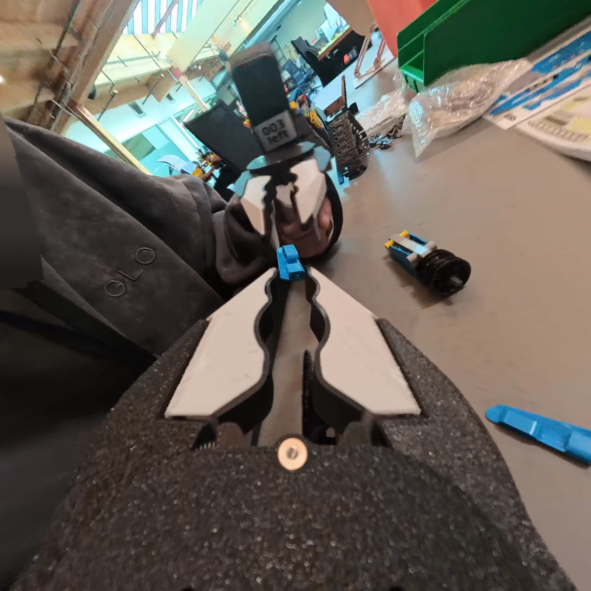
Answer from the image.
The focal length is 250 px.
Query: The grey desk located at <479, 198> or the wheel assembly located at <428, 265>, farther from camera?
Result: grey desk
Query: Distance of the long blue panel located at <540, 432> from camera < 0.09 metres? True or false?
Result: False
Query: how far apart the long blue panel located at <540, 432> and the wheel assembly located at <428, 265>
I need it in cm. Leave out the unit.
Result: 11.3
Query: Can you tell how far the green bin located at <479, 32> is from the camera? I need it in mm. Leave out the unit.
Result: 333
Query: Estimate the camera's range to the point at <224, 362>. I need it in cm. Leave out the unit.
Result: 7.7
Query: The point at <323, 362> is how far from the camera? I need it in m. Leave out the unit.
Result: 0.077
